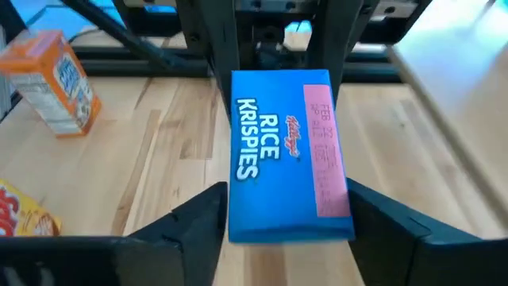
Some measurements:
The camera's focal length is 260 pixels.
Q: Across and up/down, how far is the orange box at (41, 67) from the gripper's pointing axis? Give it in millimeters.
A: Left by 254 mm / up by 34 mm
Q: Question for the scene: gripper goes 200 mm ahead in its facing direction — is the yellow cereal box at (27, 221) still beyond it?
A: No
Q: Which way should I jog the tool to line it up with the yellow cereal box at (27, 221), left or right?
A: Left
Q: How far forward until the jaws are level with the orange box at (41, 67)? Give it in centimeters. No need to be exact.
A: 20 cm
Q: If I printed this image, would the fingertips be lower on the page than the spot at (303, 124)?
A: Yes
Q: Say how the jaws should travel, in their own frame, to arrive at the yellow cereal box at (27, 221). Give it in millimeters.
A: Left by 221 mm / down by 93 mm / forward by 95 mm
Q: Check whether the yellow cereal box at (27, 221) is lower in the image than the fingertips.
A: Yes
